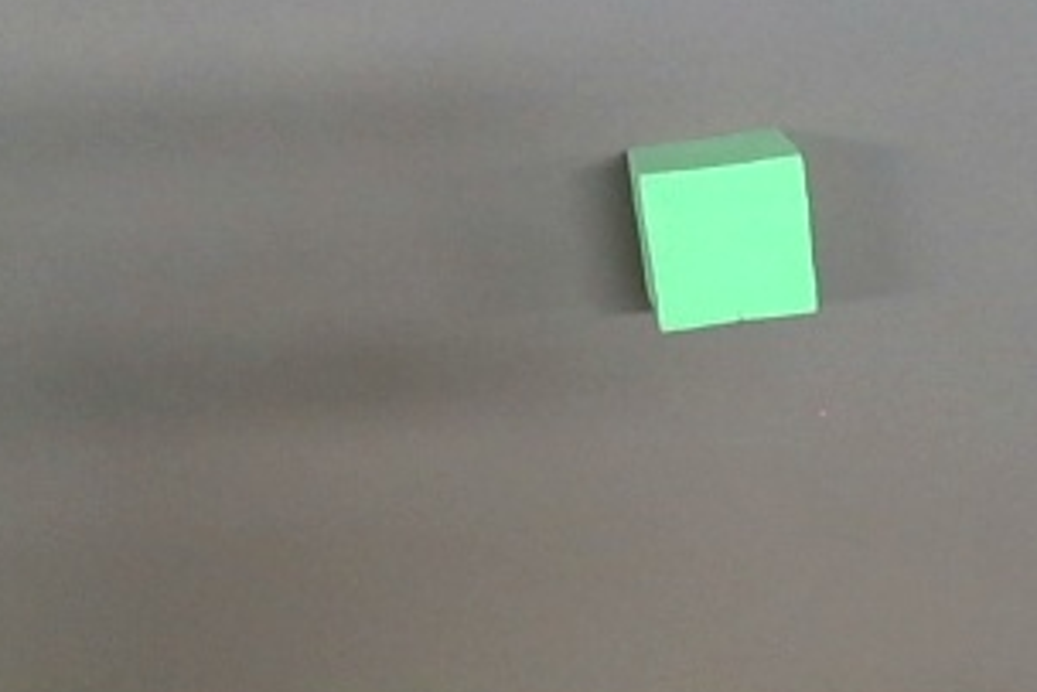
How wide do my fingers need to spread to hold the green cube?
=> approx. 0.062 m
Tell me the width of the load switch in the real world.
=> no load switch in view
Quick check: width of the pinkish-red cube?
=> can't see any pinkish-red cube
